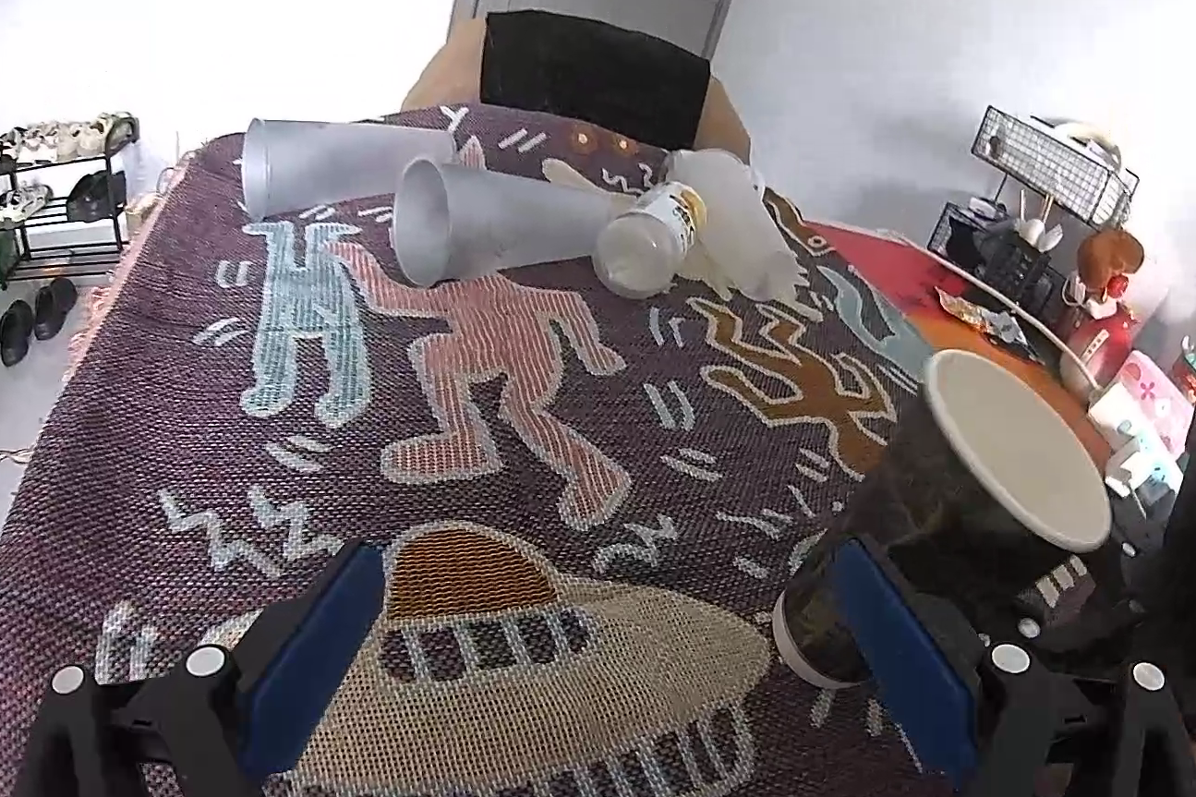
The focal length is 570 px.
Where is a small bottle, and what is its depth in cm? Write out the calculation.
Position in the image: (640, 251)
Opposite edges: (614, 219), (684, 257)
Apparent span = √((684 − 614)² + (257 − 219)²) = 80 px
Real span ≈ 5.7 cm
Depth = focal length × real span ÷ apparent span = 570 × 5.7 ÷ 80 = 40.6 cm
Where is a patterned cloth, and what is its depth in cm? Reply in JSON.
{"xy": [568, 768], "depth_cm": 16.3}
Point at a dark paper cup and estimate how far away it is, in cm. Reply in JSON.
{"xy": [984, 489], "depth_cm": 12.3}
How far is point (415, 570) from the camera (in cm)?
20.7
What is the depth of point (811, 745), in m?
0.185
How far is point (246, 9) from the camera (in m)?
1.146
